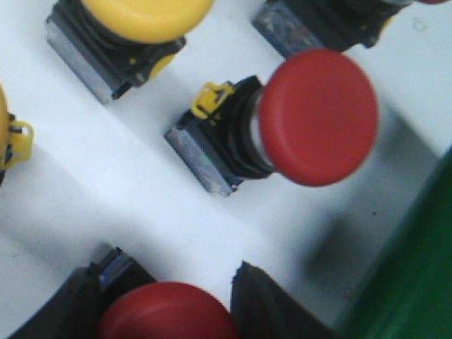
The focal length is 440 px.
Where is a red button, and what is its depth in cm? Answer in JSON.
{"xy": [318, 107], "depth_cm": 12.2}
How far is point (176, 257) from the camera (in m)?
0.19
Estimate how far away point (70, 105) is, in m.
0.18
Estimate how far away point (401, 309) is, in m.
0.14
